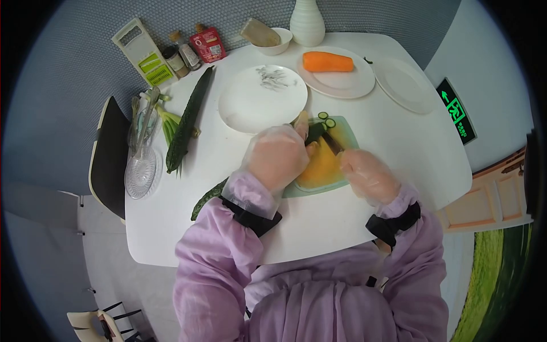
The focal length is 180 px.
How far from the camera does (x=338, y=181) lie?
0.989 ft

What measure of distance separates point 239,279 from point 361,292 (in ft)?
0.717

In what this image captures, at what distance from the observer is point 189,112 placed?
371mm

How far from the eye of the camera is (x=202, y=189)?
0.357 m

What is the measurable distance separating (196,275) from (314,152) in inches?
11.09

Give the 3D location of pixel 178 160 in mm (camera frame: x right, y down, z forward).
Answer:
(-195, -28, 334)

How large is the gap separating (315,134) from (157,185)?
0.384 metres

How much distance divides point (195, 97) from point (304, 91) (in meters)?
0.269

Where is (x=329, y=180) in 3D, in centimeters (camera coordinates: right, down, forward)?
(10.4, 1.3, 30.4)

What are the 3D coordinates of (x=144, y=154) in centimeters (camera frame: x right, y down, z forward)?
(-36.1, -5.5, 40.3)

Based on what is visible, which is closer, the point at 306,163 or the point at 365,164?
the point at 365,164

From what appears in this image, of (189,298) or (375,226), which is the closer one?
(189,298)

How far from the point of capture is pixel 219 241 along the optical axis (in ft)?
0.776

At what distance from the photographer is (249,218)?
24.5 centimetres

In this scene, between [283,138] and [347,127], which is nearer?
[283,138]

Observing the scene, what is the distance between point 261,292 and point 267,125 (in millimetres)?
412

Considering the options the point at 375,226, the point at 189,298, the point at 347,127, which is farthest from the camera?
the point at 347,127

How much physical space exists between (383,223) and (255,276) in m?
0.355

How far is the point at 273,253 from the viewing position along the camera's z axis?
28.7cm

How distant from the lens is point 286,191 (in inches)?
12.33

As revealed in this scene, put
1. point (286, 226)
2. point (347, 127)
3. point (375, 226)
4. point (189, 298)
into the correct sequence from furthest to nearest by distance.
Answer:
point (347, 127) > point (286, 226) > point (375, 226) > point (189, 298)

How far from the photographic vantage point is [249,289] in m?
0.398

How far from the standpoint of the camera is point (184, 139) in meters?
0.347
